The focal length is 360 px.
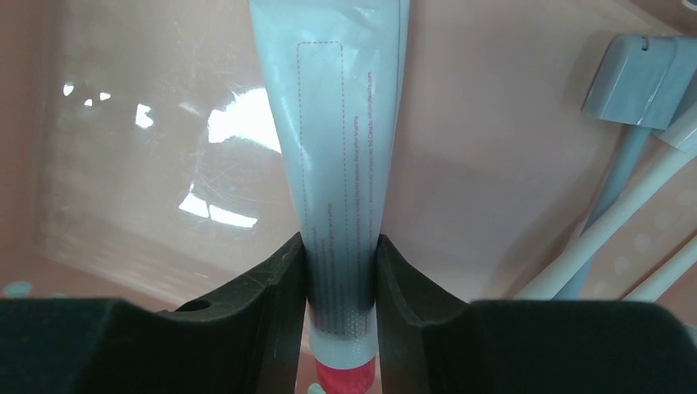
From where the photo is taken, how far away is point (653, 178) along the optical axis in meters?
0.12

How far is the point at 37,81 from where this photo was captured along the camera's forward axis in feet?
0.41

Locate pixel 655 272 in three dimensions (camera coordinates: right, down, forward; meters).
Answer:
(0.129, 0.033, 0.151)

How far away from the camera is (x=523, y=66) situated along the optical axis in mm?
121

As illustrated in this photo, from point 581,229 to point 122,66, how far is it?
0.610 ft

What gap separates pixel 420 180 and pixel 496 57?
5.1cm

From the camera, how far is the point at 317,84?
0.320ft

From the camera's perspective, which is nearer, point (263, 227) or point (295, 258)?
point (295, 258)

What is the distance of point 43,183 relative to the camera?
0.15 meters

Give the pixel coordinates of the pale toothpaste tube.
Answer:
(338, 147)

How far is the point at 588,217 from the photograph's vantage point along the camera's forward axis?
143 mm

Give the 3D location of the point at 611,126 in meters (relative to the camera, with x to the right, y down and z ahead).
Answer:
(0.093, -0.025, 0.127)

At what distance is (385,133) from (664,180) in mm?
95

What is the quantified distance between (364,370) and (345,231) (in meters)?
0.07

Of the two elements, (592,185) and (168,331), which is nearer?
(168,331)

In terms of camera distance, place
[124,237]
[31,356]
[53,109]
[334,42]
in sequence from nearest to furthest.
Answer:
[31,356]
[334,42]
[53,109]
[124,237]

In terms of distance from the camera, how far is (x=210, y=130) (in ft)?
0.44

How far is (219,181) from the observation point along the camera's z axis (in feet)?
0.47
